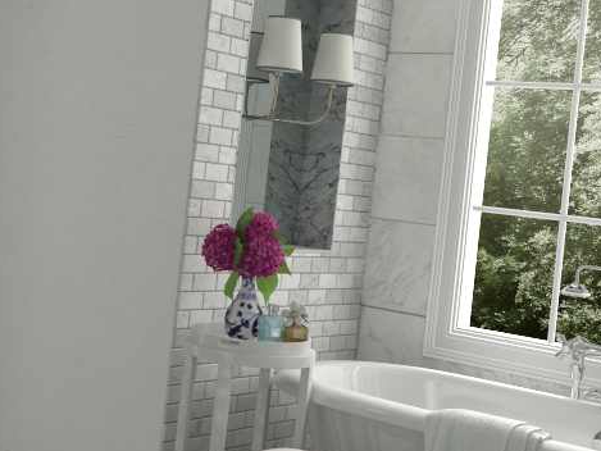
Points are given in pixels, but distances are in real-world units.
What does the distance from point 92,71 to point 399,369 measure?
1.66 m

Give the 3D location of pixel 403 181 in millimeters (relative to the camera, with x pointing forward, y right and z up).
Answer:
(4922, 440, 192)

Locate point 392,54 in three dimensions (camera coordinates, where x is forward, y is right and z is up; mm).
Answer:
(4967, 403, 750)

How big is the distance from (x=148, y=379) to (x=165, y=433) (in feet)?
0.66

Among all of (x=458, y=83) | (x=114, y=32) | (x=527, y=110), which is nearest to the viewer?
(x=114, y=32)

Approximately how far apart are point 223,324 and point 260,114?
0.99 metres

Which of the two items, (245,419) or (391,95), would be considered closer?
(245,419)

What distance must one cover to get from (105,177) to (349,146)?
110 centimetres

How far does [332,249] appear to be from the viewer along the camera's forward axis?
4802mm

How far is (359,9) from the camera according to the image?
4774mm

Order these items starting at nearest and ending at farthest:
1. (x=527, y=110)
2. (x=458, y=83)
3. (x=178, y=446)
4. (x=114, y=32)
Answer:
(x=178, y=446) → (x=114, y=32) → (x=458, y=83) → (x=527, y=110)

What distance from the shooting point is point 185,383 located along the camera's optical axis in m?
3.93

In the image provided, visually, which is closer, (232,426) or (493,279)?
(232,426)

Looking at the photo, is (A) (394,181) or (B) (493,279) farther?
(B) (493,279)

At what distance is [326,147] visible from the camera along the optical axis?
482cm

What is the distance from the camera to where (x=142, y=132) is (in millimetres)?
4172

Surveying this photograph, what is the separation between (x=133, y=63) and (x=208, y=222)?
2.19ft

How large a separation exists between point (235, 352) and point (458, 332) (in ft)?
4.54

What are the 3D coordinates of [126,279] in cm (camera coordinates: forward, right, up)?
(419, -65, -20)

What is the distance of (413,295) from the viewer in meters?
4.88

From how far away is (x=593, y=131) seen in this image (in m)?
9.75

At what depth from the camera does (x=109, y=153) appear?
427 centimetres

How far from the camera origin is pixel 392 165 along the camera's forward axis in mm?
4954
